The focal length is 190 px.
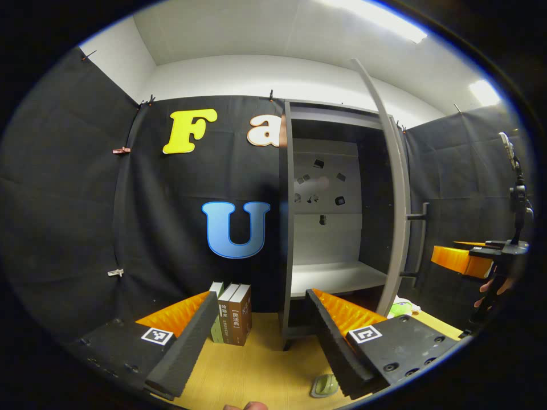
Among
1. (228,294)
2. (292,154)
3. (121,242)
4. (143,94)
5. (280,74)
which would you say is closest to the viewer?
(292,154)

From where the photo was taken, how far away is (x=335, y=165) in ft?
2.62

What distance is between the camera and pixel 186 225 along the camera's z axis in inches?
30.81

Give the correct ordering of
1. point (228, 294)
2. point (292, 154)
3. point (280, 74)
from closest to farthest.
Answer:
point (292, 154)
point (228, 294)
point (280, 74)

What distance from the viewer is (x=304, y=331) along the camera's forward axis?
451 millimetres

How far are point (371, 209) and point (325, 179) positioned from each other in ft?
0.84

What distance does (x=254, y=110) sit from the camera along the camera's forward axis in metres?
0.90

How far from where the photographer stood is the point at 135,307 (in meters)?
0.60

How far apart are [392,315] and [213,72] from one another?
1.84 metres

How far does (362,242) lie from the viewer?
29.15 inches

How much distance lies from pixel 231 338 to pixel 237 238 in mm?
514

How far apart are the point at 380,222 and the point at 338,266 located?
0.881 ft

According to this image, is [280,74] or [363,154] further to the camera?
[280,74]

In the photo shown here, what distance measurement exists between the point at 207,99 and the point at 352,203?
1008mm

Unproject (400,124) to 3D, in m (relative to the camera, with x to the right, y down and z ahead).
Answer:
(0.990, -0.691, 1.009)

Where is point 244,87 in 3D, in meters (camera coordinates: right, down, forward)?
(-0.164, -0.833, 0.901)

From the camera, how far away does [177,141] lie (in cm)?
78.8

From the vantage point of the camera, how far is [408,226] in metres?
0.43

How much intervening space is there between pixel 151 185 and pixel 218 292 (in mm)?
636

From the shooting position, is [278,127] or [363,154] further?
[278,127]

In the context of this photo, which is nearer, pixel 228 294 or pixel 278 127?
pixel 228 294

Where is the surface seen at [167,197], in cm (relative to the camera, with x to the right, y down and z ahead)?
(-50.6, -4.1, 76.5)

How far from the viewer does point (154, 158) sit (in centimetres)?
75.1
